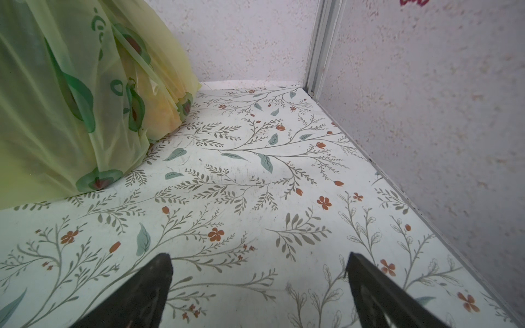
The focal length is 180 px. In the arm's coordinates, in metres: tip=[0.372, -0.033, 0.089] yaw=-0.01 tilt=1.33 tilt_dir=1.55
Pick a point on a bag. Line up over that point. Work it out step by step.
Bag: at (99, 83)
Going straight down, the gripper lands at: (258, 309)
Offset right in the image ≈ -0.150 m
Offset up in the image ≈ 0.130 m
Image right, in the arm's axes = (cos(yaw), sin(yaw)) = (cos(-0.01), sin(-0.01)) = (1.000, -0.010)
Image up, in the arm's axes = (-sin(yaw), cos(yaw)) = (0.010, 1.000)
Move = offset right * image right + offset up * image up = -0.150 * (1.000, -0.010) + 0.130 * (0.010, 1.000) = (-0.149, 0.132) m
Goal = tip + move = (0.372, -0.033) + (-0.149, 0.132) = (0.223, 0.099) m
Length of the move = sqrt((-0.149)^2 + 0.132^2) = 0.199 m
Lined up before moving (within 0.02 m)? 0.199 >= 0.02, so no
